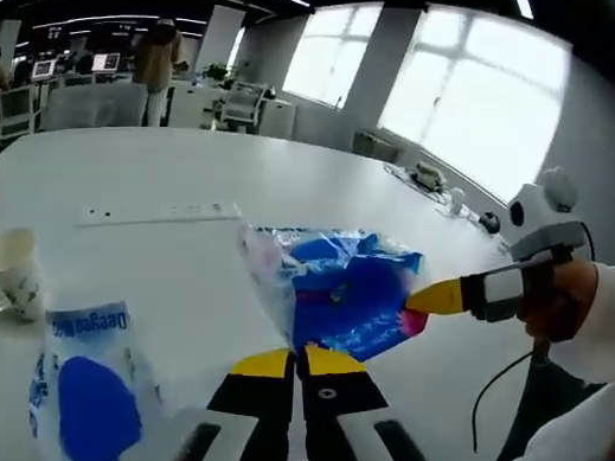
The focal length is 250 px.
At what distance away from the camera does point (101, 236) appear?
0.870ft

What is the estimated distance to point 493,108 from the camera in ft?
5.21

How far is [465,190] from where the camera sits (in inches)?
74.55

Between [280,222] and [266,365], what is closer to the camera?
[266,365]

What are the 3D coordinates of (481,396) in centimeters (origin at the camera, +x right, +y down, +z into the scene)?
(26.7, 24.6, 24.5)

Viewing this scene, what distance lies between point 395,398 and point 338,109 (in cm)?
331.2

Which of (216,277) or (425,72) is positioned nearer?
(216,277)

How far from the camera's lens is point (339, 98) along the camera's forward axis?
2972mm

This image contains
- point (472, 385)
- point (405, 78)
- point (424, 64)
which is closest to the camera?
point (472, 385)

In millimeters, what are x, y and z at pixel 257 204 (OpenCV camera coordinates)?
(-98, -52, 486)

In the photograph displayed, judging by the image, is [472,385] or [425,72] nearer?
[472,385]

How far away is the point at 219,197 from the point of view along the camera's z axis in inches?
18.11

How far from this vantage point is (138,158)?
48.9 cm

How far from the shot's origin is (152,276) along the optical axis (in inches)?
10.07

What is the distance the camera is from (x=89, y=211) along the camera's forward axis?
29.1cm

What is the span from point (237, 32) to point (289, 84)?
2.19m

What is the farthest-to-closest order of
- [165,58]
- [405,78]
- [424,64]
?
[405,78] → [424,64] → [165,58]

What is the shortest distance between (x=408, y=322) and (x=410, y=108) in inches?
106.73

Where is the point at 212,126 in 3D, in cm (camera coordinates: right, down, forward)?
(-119.3, -133.9, 283.9)

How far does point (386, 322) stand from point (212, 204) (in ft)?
1.21

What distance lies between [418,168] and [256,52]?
5.19 m

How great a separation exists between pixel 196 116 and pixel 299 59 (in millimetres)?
2226

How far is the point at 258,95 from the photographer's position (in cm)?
288.8
